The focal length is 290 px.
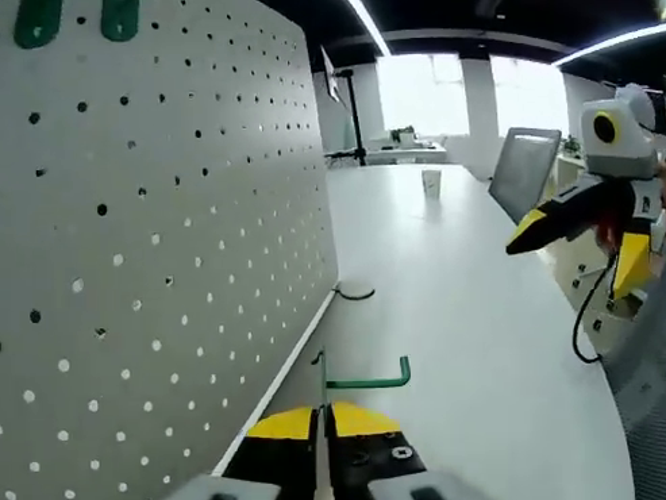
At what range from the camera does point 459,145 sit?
519.6 cm

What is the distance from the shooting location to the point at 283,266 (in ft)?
0.877

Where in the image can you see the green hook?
[357,384]

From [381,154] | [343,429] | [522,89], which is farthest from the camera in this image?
[522,89]

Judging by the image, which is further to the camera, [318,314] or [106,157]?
[318,314]

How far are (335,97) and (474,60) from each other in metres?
4.949

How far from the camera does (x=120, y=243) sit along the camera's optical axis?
110 millimetres

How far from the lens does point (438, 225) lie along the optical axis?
63.7 cm

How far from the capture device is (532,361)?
0.230 metres

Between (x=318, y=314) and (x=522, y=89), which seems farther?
(x=522, y=89)

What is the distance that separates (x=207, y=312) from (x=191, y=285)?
0.024m

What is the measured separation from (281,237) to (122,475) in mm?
233

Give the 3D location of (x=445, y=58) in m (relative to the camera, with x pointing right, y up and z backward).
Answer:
(2.367, 4.019, -4.654)

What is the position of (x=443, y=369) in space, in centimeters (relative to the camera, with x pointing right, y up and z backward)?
(11.1, -11.5, -25.0)

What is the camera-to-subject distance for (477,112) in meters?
4.927

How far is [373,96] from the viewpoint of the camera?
5.178 meters

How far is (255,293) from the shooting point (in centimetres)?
22.5

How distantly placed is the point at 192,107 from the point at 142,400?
176mm
